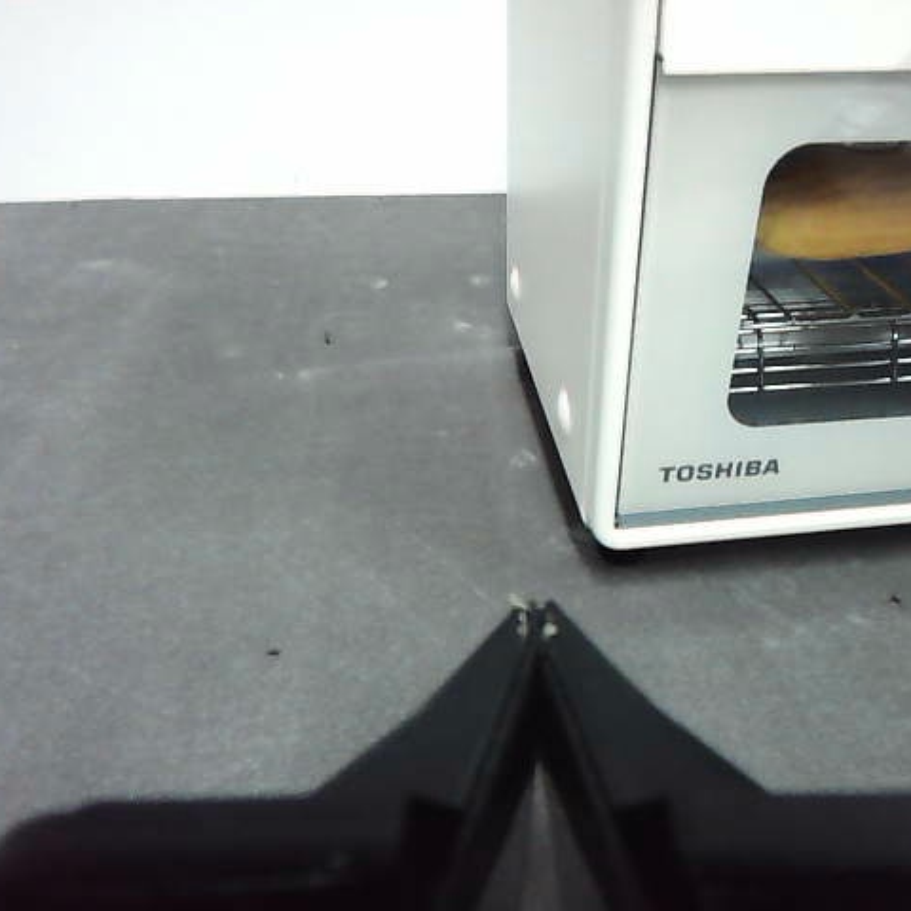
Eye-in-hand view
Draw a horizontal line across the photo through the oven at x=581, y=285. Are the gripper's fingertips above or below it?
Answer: Below.
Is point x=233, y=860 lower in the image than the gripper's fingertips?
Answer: Yes.
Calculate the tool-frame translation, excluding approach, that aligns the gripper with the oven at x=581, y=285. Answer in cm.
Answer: Right 1.3cm and up 2.7cm.
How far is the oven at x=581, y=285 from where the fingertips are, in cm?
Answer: 17.0cm.
